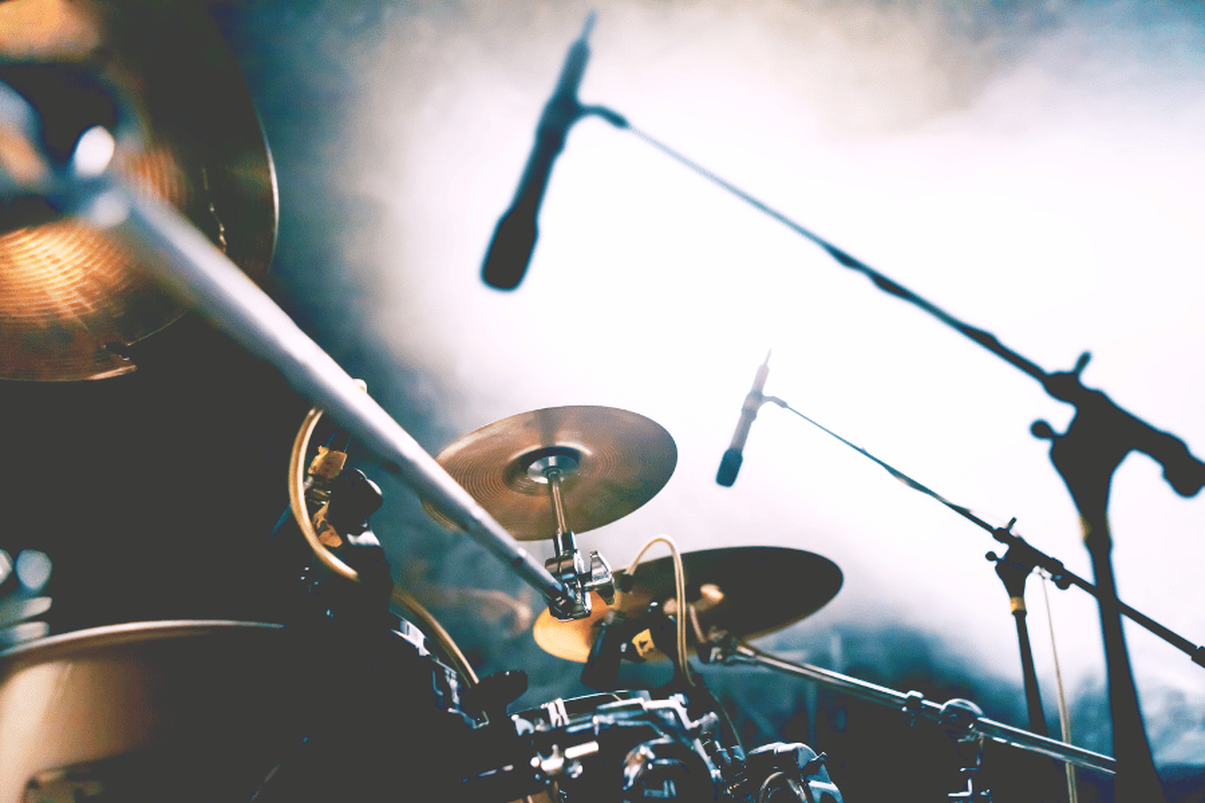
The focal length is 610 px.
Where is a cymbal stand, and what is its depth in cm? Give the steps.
Location: (908, 703)
Edges: (699, 647), (1117, 763)
Apparent size = sqrt((1117 - 699)^2 + (763 - 647)^2) = 434 px
Physical size: about 50.0 cm
Depth = focal length * physical size / apparent size = 610 * 50.0 / 434 = 70.3 cm
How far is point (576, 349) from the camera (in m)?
0.996
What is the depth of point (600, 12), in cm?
78.8
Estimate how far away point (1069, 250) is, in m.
0.931
